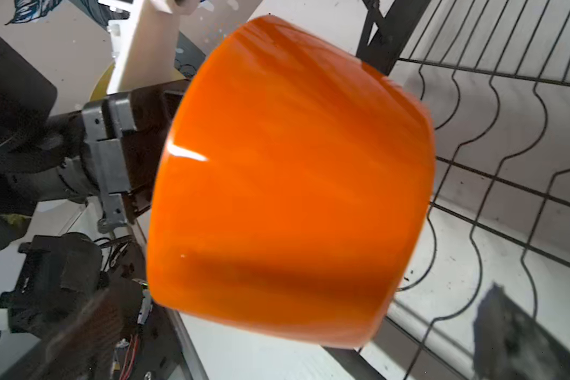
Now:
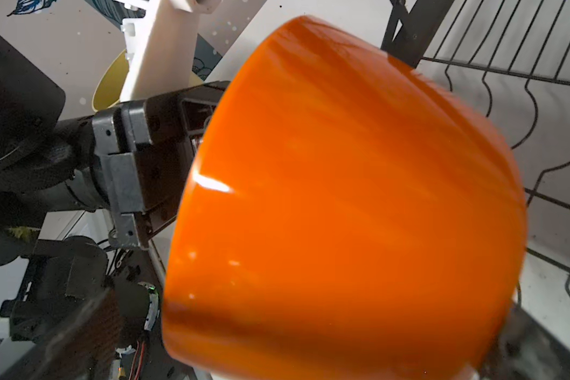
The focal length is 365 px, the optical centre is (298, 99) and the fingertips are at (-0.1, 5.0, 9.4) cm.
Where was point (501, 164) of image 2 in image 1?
[427, 138]
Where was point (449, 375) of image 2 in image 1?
[377, 305]
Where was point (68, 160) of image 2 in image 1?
[60, 148]
